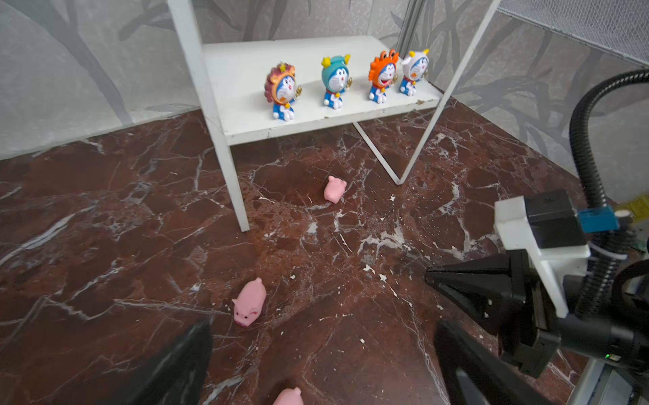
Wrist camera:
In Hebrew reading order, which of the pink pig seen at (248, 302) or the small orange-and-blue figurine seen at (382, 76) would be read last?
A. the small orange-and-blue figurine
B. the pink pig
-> B. the pink pig
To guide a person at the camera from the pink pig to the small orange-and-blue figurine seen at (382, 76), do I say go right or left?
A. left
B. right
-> B. right
